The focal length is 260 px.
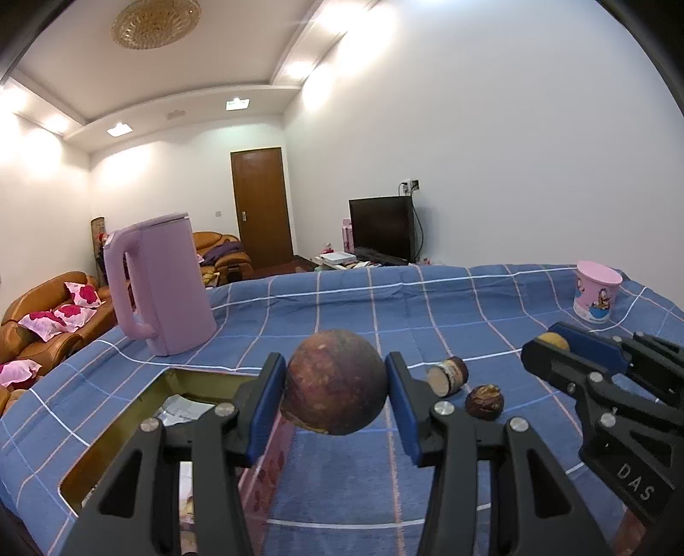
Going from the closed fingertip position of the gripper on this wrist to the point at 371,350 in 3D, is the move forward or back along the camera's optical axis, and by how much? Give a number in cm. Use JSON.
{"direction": "back", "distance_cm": 2.0}

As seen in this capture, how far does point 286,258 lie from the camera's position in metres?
4.52

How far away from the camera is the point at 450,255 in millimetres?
1496

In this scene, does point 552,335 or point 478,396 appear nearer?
point 552,335

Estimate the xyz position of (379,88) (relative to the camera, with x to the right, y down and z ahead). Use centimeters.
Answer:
(35.2, -160.4, 157.1)

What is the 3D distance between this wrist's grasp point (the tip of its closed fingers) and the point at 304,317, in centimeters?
29.7

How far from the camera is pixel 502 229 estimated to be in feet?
3.60

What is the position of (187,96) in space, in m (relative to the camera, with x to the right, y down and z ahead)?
(-1.940, -2.591, 2.297)

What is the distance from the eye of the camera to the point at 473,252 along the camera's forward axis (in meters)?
1.32

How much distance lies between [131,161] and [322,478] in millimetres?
4857

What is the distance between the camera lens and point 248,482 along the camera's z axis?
121 millimetres

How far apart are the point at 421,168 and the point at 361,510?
1.77 metres

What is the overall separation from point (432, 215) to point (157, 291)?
1.60 m

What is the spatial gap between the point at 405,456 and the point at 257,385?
150mm

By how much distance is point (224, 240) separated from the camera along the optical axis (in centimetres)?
363.7

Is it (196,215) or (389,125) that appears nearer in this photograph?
(389,125)

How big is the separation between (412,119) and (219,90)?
279.2 centimetres

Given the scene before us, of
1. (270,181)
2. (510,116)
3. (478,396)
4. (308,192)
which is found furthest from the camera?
(270,181)

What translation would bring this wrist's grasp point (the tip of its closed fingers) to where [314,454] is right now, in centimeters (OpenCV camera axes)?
(-1.6, 9.7, 5.3)

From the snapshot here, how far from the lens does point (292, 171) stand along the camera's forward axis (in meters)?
3.93

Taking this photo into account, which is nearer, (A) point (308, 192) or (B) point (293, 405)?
(B) point (293, 405)

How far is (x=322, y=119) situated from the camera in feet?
8.36

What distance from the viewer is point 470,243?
1.32 m

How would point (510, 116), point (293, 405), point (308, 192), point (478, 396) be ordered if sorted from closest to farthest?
point (293, 405), point (478, 396), point (510, 116), point (308, 192)

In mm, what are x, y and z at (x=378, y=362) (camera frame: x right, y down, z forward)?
(19, 30, 109)

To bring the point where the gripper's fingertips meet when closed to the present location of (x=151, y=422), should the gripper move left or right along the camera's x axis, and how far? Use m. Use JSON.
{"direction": "left", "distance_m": 0.059}

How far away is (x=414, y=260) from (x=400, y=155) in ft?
2.54
